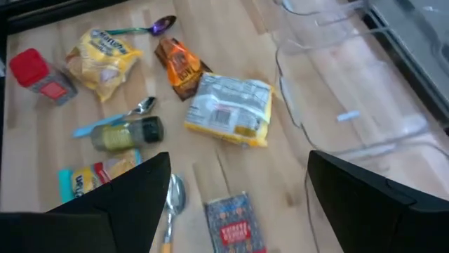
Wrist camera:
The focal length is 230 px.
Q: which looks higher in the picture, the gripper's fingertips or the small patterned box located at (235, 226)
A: The gripper's fingertips are higher in the picture.
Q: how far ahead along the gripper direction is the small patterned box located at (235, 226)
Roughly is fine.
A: Roughly 13 cm ahead of the tips.
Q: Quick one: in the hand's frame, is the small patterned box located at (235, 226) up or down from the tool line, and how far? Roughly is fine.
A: You'd move 17 cm down.
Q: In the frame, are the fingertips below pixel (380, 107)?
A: Yes.
